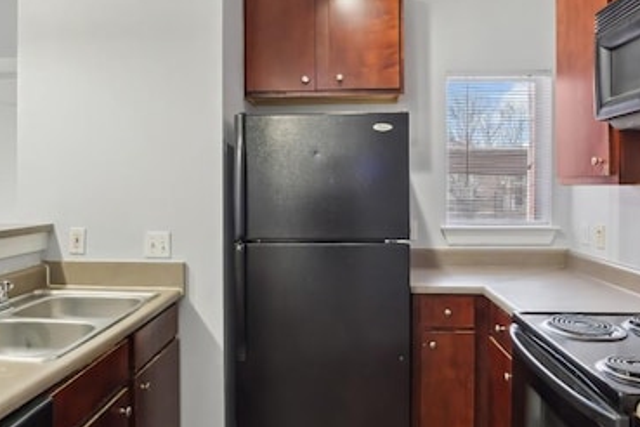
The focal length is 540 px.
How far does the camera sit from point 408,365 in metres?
2.28

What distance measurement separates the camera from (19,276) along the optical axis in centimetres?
209

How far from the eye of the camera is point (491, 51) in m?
2.89

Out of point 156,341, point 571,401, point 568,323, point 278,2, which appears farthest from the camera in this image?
point 278,2

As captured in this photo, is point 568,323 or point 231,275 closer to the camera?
point 568,323

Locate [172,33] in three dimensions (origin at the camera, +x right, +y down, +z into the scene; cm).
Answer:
(-61, -75, 221)

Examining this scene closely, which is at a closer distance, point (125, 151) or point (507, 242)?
point (125, 151)

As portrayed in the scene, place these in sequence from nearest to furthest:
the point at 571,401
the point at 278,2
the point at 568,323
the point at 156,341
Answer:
the point at 571,401 < the point at 568,323 < the point at 156,341 < the point at 278,2

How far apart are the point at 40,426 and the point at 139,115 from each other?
134 cm

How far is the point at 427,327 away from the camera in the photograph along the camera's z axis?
240cm

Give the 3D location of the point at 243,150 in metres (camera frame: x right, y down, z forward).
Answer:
(-0.31, -0.26, 2.20)

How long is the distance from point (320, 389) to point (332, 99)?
55.9 inches

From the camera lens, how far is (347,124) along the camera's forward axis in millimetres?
2214

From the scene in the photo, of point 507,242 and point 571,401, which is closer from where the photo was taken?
point 571,401

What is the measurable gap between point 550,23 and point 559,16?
714 mm

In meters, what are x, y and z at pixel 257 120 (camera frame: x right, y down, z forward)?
(-0.26, -0.38, 2.21)

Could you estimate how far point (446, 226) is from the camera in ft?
9.56

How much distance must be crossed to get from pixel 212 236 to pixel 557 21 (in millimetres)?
1697

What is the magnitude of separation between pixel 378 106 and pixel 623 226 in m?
1.33

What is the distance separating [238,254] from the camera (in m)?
2.23

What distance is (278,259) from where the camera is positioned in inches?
87.9

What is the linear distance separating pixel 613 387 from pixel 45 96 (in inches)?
89.0

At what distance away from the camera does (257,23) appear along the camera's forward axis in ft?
8.54
